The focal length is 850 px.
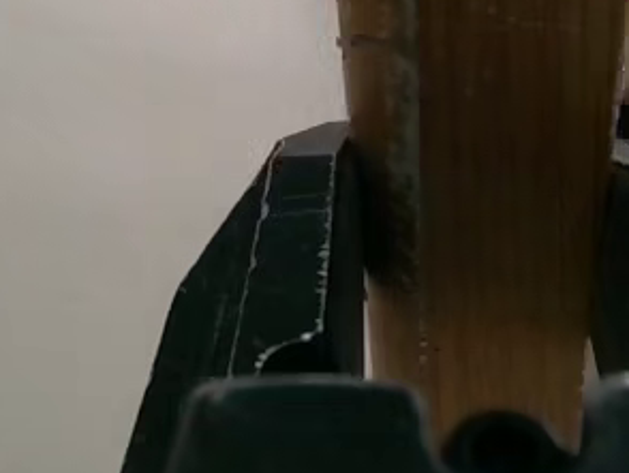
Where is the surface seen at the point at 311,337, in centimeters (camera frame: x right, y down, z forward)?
(0.0, 0.8, 6.7)

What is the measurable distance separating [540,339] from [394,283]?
0.020 meters

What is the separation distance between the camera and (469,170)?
88 mm

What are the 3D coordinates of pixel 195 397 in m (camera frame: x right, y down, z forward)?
(-0.008, 0.012, 0.065)

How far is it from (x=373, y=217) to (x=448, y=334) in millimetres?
18

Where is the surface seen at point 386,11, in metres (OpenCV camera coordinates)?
(0.007, -0.022, 0.080)

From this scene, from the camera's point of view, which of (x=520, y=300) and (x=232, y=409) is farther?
(x=520, y=300)

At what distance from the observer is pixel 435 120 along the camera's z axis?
0.084 meters

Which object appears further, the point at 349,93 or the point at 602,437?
the point at 349,93

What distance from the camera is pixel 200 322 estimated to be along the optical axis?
7.1 cm

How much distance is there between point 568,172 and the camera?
0.088 m

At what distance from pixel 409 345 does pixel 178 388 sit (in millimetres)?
43

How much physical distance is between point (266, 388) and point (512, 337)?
49mm

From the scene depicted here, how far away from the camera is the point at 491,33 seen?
0.079 m

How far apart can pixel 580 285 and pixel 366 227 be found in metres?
0.026

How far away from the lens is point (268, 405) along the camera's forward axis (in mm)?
63

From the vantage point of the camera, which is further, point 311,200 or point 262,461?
point 311,200

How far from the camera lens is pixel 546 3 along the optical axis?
78 millimetres

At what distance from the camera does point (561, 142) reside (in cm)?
8.6

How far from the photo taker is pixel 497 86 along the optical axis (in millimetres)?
82
